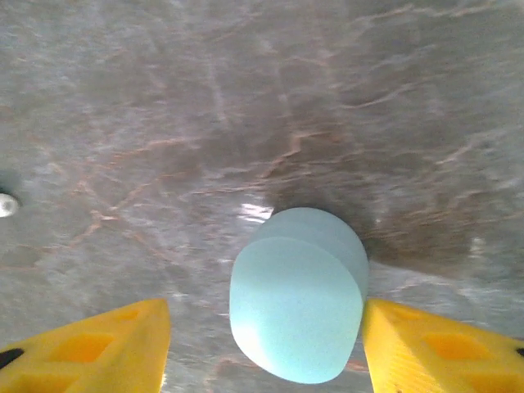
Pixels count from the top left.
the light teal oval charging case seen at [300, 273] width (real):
4cm
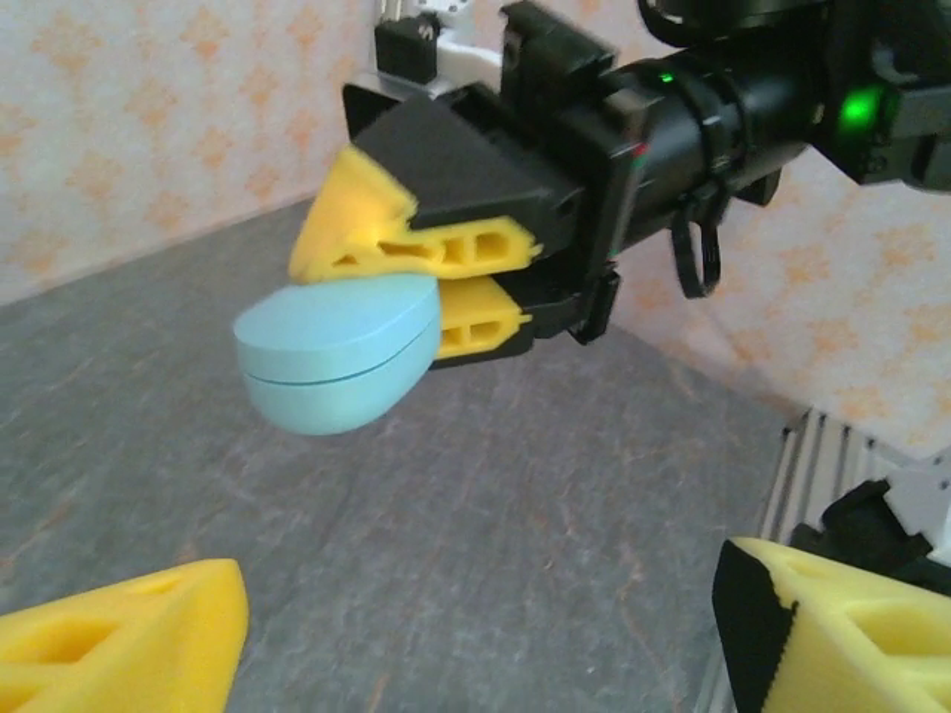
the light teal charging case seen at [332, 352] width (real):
5cm
